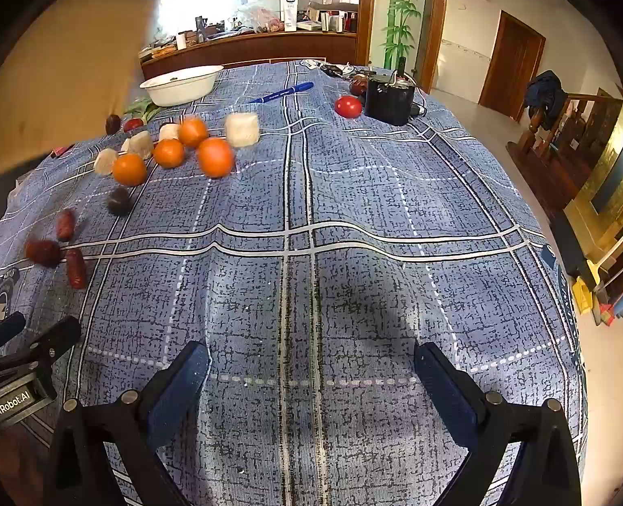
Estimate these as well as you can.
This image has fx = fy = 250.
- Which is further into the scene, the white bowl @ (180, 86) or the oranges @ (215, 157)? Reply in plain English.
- Of the white bowl @ (180, 86) and the oranges @ (215, 157), the camera is farther from the white bowl.
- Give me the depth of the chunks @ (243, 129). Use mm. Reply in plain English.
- From the viewpoint of this photo, the chunks @ (243, 129) is 204 mm away.
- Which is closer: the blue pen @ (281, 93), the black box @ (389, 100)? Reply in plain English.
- Comparing how far the blue pen @ (281, 93) and the black box @ (389, 100) are from the camera, the nearer is the black box.
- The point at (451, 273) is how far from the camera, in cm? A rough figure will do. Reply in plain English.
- The point at (451, 273) has a depth from the camera of 13 cm.
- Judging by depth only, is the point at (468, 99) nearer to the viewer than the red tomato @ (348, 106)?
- No.
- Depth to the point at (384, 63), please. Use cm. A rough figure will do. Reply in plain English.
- The point at (384, 63) sits 79 cm from the camera.
